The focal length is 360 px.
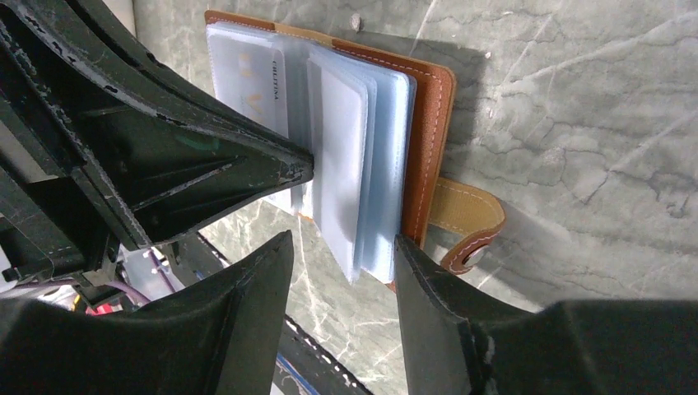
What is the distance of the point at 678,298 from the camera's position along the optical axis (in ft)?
0.329

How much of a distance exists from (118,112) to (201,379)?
0.102 metres

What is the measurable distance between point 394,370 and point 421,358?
5.79 inches

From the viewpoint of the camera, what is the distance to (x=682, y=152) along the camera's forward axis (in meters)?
0.088

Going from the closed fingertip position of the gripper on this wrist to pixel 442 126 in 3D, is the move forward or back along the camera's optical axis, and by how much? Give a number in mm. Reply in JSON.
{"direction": "back", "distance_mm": 29}

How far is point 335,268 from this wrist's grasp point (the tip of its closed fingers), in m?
0.072

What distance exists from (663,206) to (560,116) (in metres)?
0.036

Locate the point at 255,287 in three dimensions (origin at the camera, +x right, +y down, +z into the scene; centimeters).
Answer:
(-2.6, 2.4, 9.3)

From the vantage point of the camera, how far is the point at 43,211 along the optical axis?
4.43 inches

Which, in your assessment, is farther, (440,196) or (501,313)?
(440,196)

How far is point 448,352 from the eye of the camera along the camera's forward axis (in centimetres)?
6.0

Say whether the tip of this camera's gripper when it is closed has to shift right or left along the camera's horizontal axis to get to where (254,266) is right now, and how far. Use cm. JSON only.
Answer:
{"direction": "left", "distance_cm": 2.4}

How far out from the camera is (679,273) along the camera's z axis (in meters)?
0.098

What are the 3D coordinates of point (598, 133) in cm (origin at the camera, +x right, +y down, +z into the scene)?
(6.8, -1.7, 9.9)

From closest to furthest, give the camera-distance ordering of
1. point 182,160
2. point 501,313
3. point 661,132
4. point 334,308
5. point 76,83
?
point 501,313 → point 661,132 → point 76,83 → point 182,160 → point 334,308

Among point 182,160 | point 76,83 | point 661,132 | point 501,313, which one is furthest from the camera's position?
point 182,160

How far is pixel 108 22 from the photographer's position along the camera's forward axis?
0.404ft

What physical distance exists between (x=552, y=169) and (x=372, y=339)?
15.2 cm

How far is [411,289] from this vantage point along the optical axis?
0.323 feet

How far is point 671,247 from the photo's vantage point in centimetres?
9.7

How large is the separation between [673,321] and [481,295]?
0.173 feet

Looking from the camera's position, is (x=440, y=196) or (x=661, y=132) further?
(x=440, y=196)

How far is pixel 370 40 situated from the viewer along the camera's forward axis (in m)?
0.139

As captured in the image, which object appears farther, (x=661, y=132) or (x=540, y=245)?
(x=540, y=245)

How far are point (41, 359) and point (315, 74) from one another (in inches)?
5.37

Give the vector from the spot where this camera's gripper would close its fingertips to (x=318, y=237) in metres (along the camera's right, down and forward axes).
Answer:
(-0.017, 0.006, 0.068)

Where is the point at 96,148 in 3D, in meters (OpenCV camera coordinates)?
(-0.087, -0.016, 0.119)
